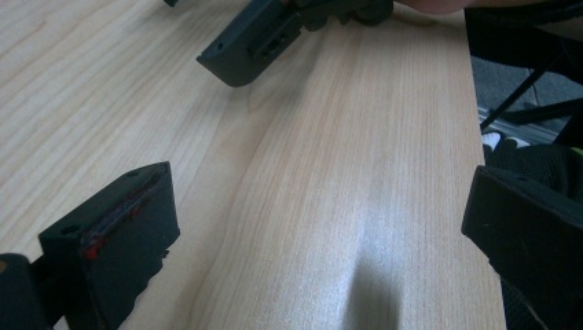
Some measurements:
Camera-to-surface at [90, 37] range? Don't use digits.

seventeen centimetres

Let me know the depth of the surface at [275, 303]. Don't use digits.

eleven centimetres

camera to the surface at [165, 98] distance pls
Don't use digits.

fifteen centimetres

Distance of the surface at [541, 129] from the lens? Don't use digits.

one hundred five centimetres

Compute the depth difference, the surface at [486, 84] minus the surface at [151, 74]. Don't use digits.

ninety-seven centimetres

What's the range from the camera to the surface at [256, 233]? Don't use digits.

twelve centimetres

